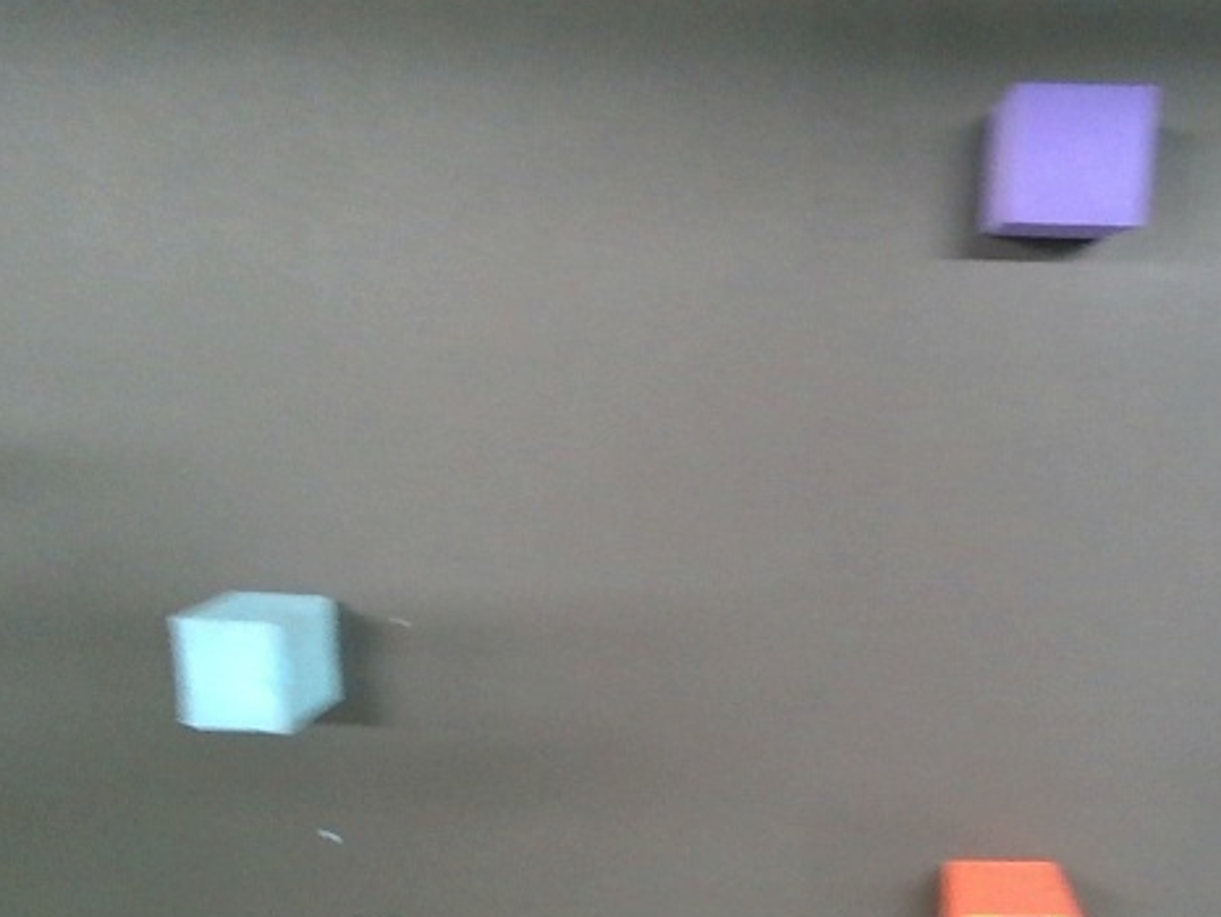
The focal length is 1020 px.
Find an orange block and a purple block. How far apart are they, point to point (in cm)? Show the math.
Orange block: pixel (983, 894), depth ≈ 56.6 cm
Purple block: pixel (1070, 148), depth ≈ 44.8 cm
Gap in the image plane ≈ 36.6 cm
Depth gap = 56.6 - 44.8 = 11.8 cm
Total distance = sqrt(gap in the image plane^2 + depth gap^2) = sqrt(36.6^2 + 11.8^2) = 38.5 cm
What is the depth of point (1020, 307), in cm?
52.3
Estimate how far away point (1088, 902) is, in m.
0.602
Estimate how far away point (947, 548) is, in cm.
55.6
